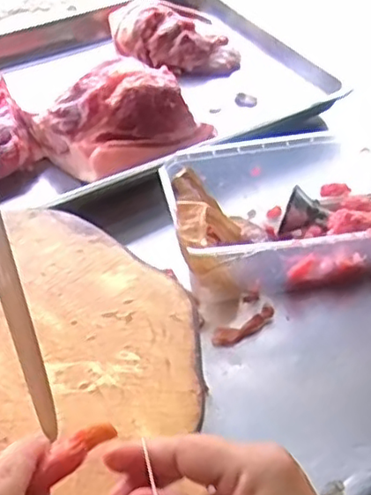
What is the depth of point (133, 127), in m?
0.692
